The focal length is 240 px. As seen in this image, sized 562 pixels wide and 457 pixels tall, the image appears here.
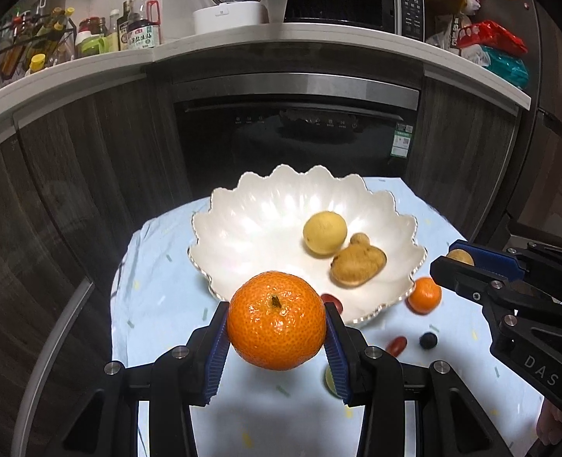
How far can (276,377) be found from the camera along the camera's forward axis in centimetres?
19.5

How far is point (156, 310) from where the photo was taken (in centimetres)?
24.3

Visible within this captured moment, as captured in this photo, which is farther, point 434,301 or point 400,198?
point 400,198

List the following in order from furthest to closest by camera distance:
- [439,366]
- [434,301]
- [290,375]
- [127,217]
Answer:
1. [127,217]
2. [434,301]
3. [290,375]
4. [439,366]

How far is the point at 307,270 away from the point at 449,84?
523 mm

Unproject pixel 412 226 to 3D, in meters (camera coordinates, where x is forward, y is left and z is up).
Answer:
(0.275, -0.171, 0.005)

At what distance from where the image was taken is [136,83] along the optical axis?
0.400 m

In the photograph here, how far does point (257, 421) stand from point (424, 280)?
0.779 ft

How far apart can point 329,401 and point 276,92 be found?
548 mm

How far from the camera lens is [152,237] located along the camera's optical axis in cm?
34.2

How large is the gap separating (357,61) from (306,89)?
13.2 cm

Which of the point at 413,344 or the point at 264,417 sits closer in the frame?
the point at 264,417

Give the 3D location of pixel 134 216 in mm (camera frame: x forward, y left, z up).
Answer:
(488, 346, 34)

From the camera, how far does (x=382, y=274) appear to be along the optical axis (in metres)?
0.276

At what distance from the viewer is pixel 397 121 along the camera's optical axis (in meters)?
0.455

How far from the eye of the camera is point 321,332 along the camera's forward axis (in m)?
0.095

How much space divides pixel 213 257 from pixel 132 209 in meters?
0.351

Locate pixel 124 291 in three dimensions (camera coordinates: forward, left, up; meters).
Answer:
(0.258, 0.207, -0.079)

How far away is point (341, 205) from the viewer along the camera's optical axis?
1.220ft

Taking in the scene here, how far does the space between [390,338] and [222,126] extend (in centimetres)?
55.5

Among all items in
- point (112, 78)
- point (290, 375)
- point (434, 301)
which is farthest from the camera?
point (112, 78)

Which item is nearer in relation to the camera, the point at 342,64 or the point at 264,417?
the point at 264,417

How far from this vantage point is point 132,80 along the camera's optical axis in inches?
15.02
